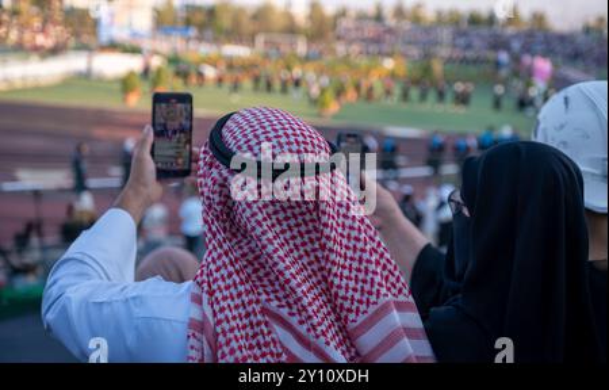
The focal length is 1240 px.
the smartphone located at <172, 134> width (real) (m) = 0.07
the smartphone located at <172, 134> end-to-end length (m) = 0.16
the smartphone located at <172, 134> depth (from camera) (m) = 2.41
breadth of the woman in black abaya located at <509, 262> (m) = 0.37
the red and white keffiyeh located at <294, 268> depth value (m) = 2.01
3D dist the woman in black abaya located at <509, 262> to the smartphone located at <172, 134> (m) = 0.72
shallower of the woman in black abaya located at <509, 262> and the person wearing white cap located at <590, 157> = woman in black abaya
